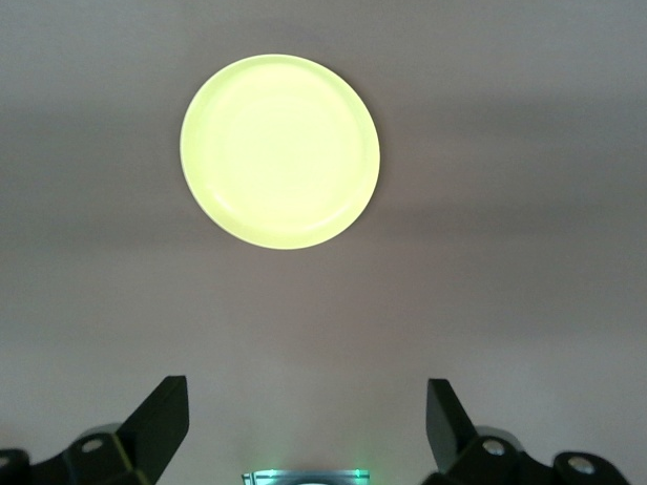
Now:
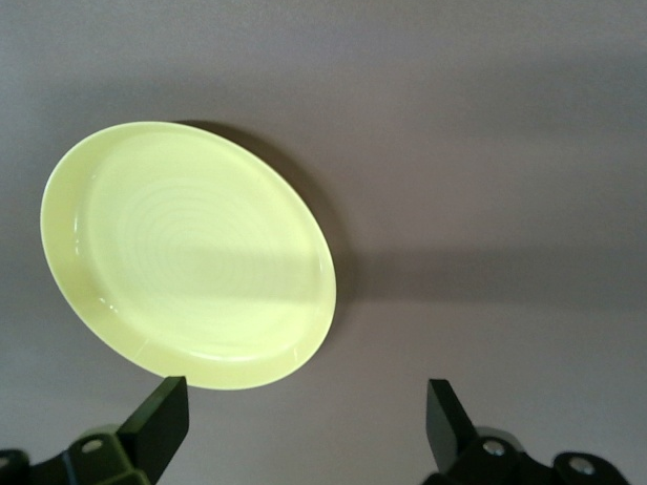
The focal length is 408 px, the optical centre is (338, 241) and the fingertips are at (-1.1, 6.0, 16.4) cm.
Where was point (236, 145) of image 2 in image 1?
[329, 70]
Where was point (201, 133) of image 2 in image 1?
[302, 62]
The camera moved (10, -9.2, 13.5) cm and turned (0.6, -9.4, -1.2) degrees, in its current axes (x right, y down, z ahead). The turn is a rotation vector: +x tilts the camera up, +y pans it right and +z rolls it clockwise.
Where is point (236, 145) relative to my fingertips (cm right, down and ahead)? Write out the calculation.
In image 1: (329, 70)
Lens distortion: small
Without the rotation = (329, 70) rotated by (-0.6, 9.4, 1.2) degrees = (400, 74)
Shift in x = 400 - 236 = 164 px
Pixels from centre = 400 - 338 = 62 px
Depth = (focal length * move right - pixels from centre * move ahead) / shift = (408 * 10 - 62 * 13.5) / 164 = (4080 - 837) / 164 = 3243 / 164 = 19.8 cm
Right of the camera = (x - centre x) * depth / focal length = (236 - 338) * 19.8 / 408 = -5.0 cm
Down from the camera = (y - centre y) * depth / focal length = (145 - 241) * 19.8 / 408 = -4.7 cm
From the fingertips = (right, down, depth) - fingertips = (-5.0, -4.7, 19.8) - (-1.1, 6.0, 16.4) = (-3.9, -10.7, 3.4) cm
Between the fingers? no
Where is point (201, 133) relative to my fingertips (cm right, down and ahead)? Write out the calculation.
In image 1: (302, 62)
Lens distortion: small
Without the rotation = (302, 62) rotated by (-0.6, 9.4, 1.2) degrees = (373, 67)
Shift in x = 373 - 201 = 172 px
Pixels from centre = 373 - 338 = 35 px
Depth = (focal length * move right - pixels from centre * move ahead) / shift = (408 * 10 - 35 * 13.5) / 172 = (4080 - 472.5) / 172 = 3607.5 / 172 = 21.0 cm
Right of the camera = (x - centre x) * depth / focal length = (201 - 338) * 21.0 / 408 = -7.1 cm
Down from the camera = (y - centre y) * depth / focal length = (133 - 241) * 21.0 / 408 = -5.6 cm
From the fingertips = (right, down, depth) - fingertips = (-7.1, -5.6, 21.0) - (-1.1, 6.0, 16.4) = (-6.0, -11.6, 4.6) cm
Between the fingers? no
